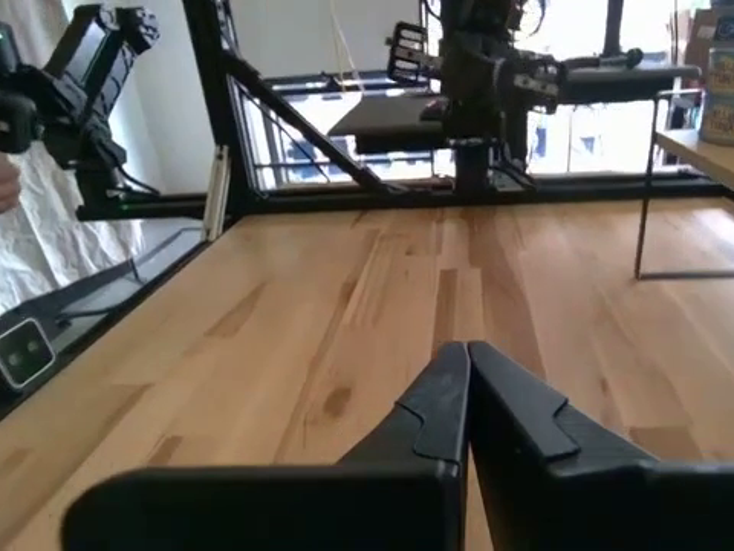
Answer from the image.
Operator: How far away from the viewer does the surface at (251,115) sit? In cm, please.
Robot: 77.4 centimetres
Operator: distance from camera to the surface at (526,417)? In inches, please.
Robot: 2.7 inches
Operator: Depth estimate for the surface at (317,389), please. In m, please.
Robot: 0.384 metres
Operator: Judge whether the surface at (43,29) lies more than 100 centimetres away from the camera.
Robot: yes
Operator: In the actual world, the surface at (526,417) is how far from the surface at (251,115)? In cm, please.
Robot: 77.6 centimetres
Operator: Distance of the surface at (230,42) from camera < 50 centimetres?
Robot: no
